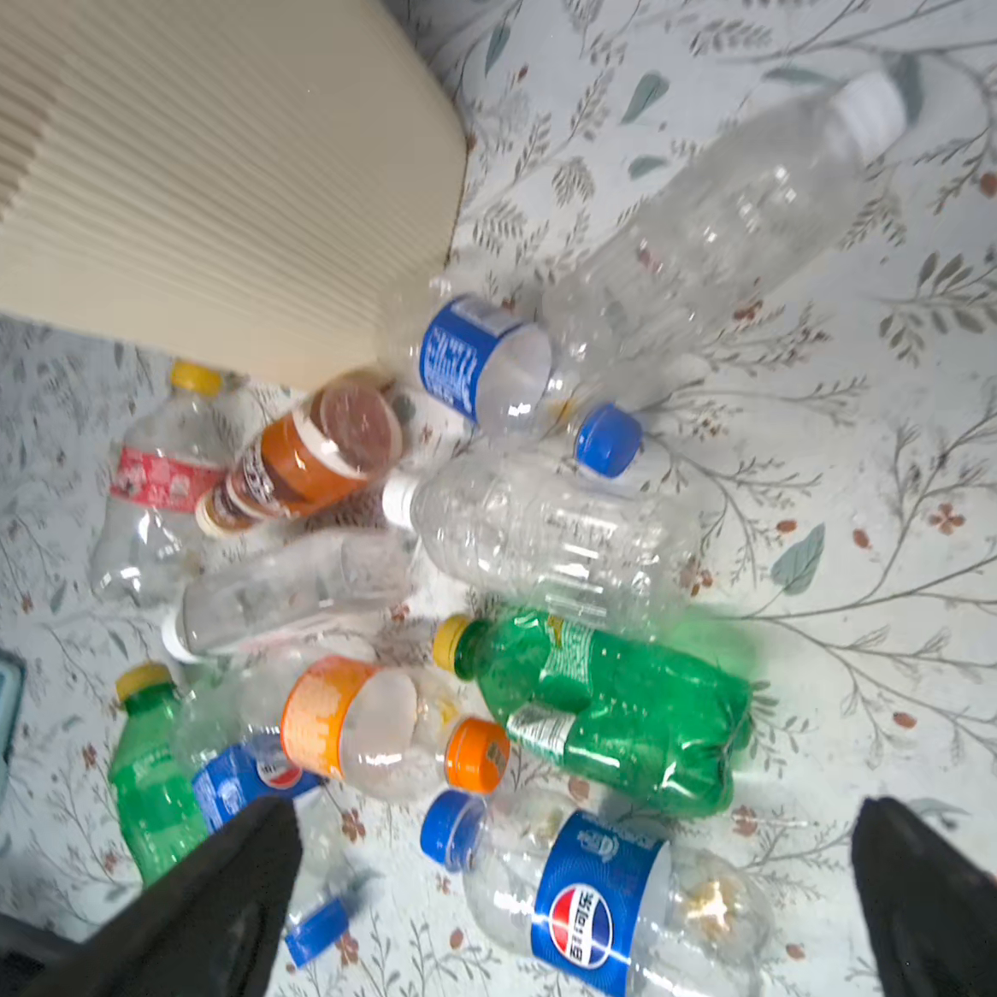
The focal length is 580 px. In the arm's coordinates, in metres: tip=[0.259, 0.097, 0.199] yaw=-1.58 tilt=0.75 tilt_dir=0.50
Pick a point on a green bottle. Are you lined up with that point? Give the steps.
Green bottle: pixel (626, 710)
Spot straight below the gripper: (728, 697)
Error right in the image ≈ -0.042 m
Error up in the image ≈ -0.006 m
Image right, in the arm's axes = (cos(yaw), sin(yaw)) = (cos(-1.58), sin(-1.58)) = (-0.009, -1.000)
Image up, in the arm's axes = (-sin(yaw), cos(yaw)) = (1.000, -0.009)
Move = error right × image right + error up × image up = -0.042 × (-0.009, -1.000) + (-0.006) × (1.000, -0.009) = (-0.006, 0.042) m
New position = tip + move = (0.259, 0.097) + (-0.006, 0.042) = (0.253, 0.139) m
Distance to move = √((-0.006)² + 0.042²) = 0.042 m
Lined up (within 0.02 m)? 0.042 ≥ 0.02, so no
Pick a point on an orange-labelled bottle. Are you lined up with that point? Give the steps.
Orange-labelled bottle: pixel (329, 446)
Spot straight below the gripper: (728, 697)
Error right in the image ≈ -0.198 m
Error up in the image ≈ 0.114 m
Image right, in the arm's axes = (cos(yaw), sin(yaw)) = (cos(-1.58), sin(-1.58)) = (-0.009, -1.000)
Image up, in the arm's axes = (-sin(yaw), cos(yaw)) = (1.000, -0.009)
Move = error right × image right + error up × image up = -0.198 × (-0.009, -1.000) + 0.114 × (1.000, -0.009) = (0.116, 0.197) m
New position = tip + move = (0.259, 0.097) + (0.116, 0.197) = (0.375, 0.294) m
Distance to move = √(0.116² + 0.197²) = 0.229 m
Lined up (within 0.02 m)? 0.229 ≥ 0.02, so no
